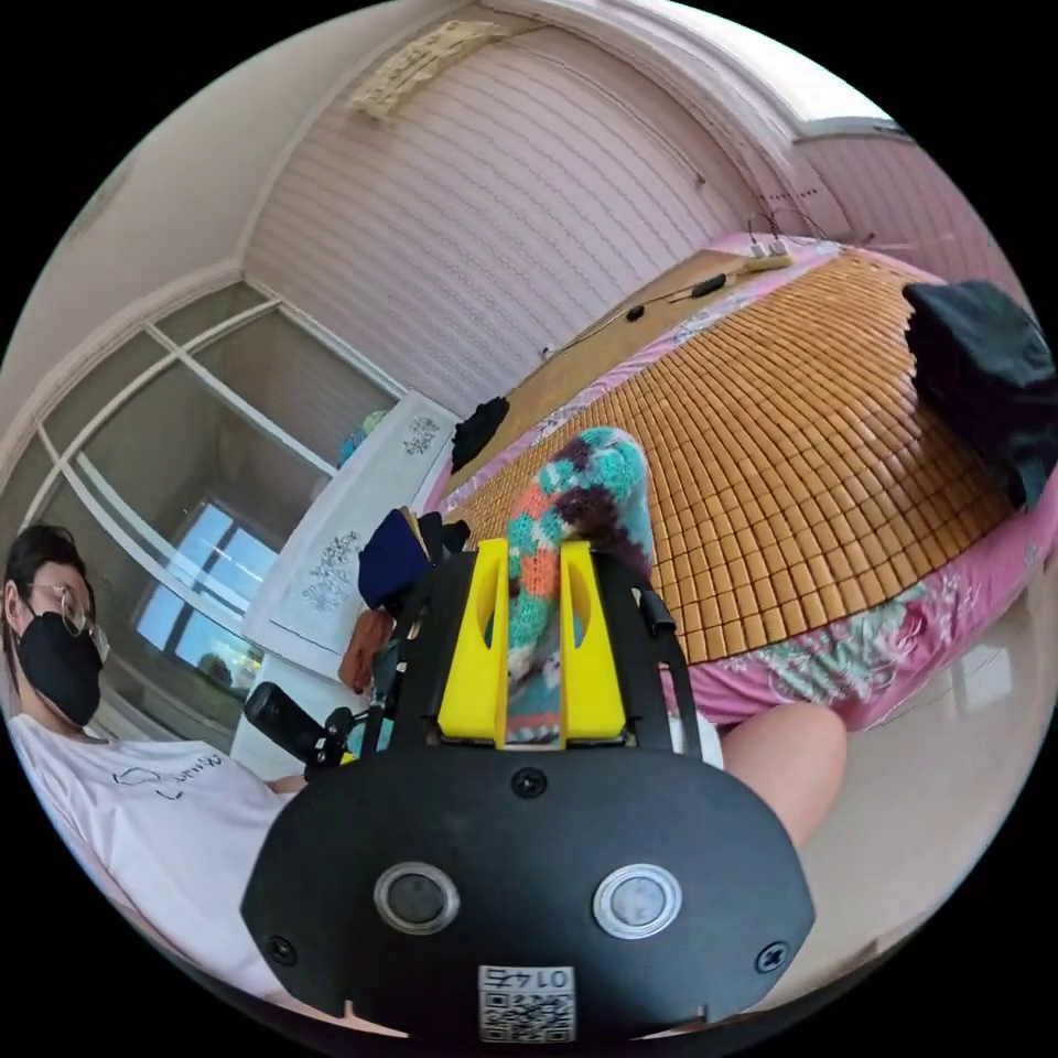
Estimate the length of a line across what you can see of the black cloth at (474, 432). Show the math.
True span: about 44.5 cm
Edges: (452, 455), (506, 401)
Span in the image = sqrt((506 - 452)^2 + (455 - 401)^2) = 76 px
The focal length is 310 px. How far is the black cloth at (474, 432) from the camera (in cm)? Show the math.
Depth = focal length * true span / span in the image = 310 * 44.5 / 76 = 181.5 cm
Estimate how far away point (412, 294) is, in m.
1.496
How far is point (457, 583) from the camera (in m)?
0.093
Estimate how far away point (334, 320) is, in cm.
158.3
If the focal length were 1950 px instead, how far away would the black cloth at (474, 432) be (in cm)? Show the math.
Depth = focal length * true span / span in the image = 1950 * 44.5 / 76 = 1141.8 cm
